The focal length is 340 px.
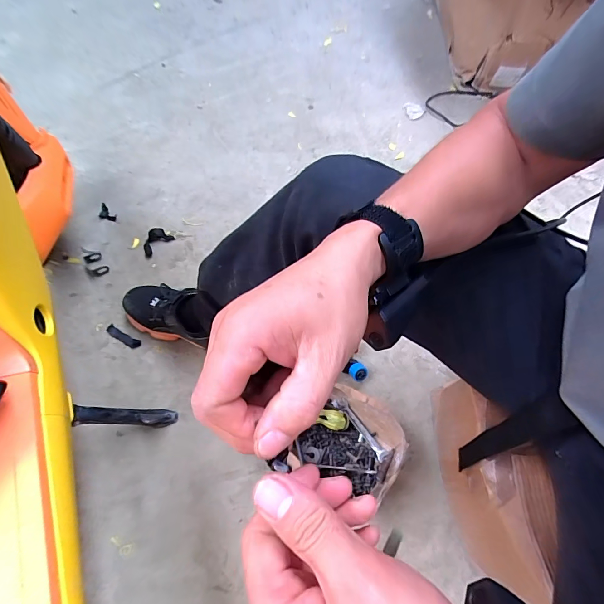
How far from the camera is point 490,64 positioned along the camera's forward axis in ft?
3.359

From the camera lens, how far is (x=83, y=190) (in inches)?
36.31

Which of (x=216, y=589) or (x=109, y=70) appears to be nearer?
(x=216, y=589)

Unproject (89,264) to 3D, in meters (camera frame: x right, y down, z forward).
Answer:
(-0.482, -0.086, 0.781)

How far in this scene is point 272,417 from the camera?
0.167 m

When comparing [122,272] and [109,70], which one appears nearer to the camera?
[122,272]

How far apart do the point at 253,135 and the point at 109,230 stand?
19.50 inches

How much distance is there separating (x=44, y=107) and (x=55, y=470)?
1198mm

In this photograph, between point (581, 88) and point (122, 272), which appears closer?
point (581, 88)

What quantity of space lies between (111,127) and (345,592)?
4.155 feet

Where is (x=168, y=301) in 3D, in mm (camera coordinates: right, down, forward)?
(-243, -1, 626)

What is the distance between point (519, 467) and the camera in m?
0.427

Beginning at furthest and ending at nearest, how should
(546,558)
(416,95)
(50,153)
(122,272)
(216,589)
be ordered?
(416,95) > (122,272) > (50,153) > (216,589) > (546,558)

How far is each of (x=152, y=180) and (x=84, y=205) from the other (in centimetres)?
18.2

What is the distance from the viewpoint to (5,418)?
15.60 inches

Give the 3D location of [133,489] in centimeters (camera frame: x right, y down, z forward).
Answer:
(-28.7, 32.0, 58.9)

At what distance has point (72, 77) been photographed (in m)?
1.176

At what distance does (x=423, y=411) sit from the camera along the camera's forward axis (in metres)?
0.647

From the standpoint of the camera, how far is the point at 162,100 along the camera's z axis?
1.103m

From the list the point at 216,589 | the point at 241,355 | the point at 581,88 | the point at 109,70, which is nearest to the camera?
the point at 241,355

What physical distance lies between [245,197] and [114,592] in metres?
0.834

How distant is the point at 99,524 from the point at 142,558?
9.3 centimetres

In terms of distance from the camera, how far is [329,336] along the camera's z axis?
0.574ft
